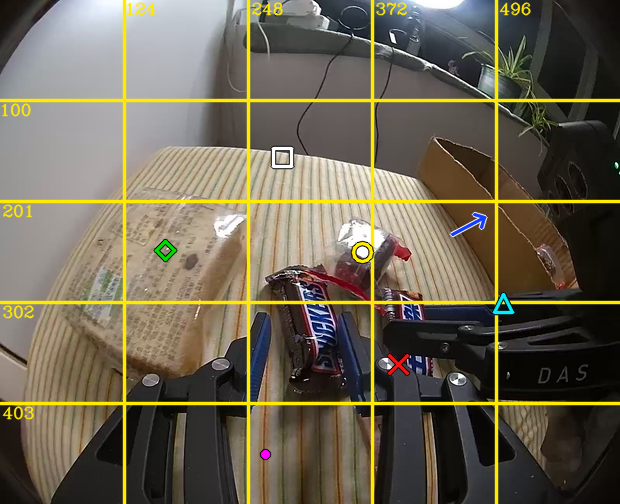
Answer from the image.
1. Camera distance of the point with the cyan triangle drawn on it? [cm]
11.0 cm.
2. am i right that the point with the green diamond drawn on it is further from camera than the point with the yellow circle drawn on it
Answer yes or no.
No.
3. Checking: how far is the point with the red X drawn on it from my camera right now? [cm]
7.5 cm.
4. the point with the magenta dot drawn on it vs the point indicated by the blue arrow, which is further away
The point indicated by the blue arrow.
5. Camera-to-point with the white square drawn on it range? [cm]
25.5 cm.
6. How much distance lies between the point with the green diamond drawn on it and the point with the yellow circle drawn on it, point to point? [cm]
11.5 cm.
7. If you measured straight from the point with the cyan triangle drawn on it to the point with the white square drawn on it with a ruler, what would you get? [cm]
25.4 cm.
